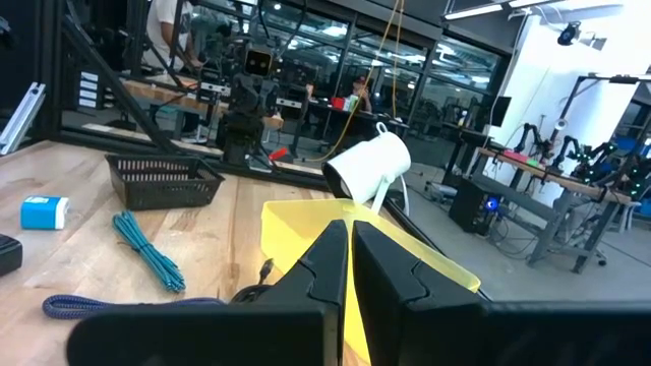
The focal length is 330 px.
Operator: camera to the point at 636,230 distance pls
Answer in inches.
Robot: 179.9 inches
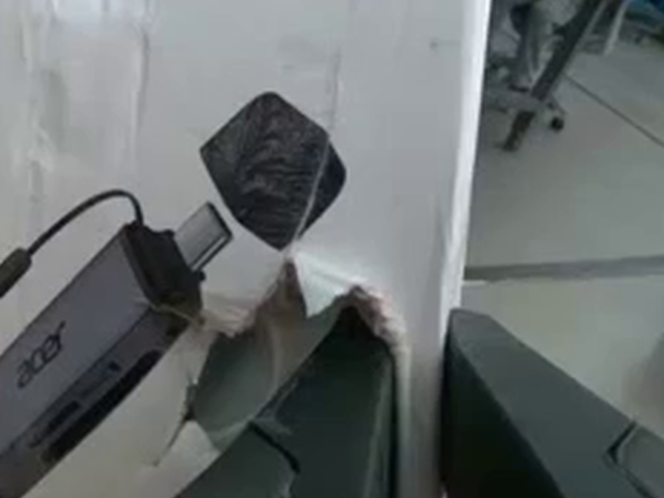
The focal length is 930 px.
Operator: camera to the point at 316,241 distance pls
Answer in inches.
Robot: 3.8 inches
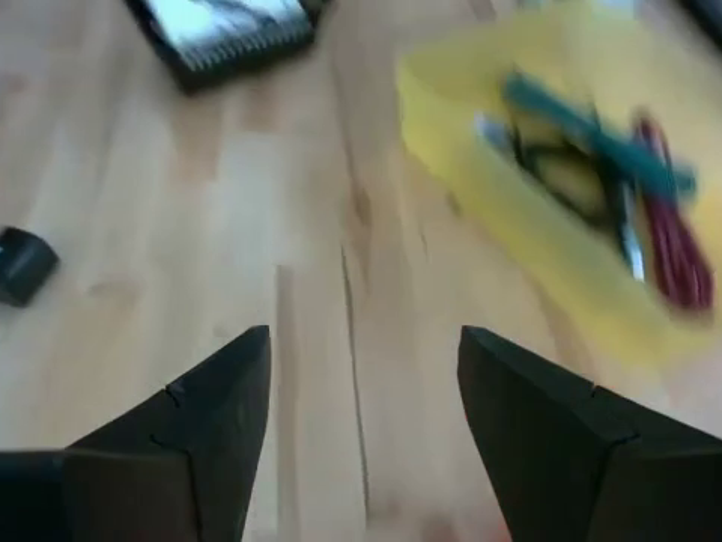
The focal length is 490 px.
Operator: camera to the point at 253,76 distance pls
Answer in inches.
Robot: 16.8 inches
